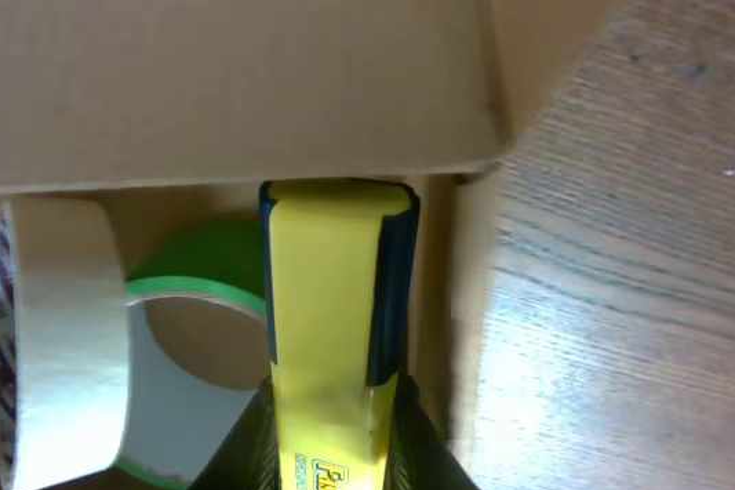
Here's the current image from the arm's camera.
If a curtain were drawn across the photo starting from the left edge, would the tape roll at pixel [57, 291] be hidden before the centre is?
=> yes
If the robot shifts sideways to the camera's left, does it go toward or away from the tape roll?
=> toward
